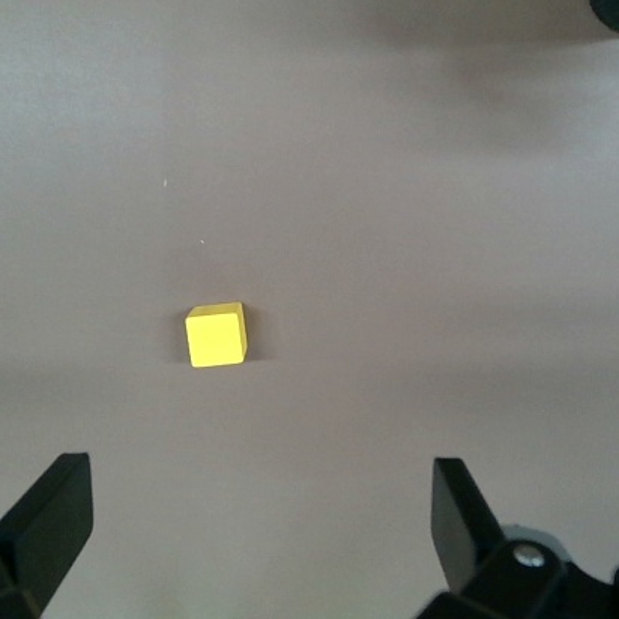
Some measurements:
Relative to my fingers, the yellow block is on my left.
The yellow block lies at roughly 54 centimetres from the camera.
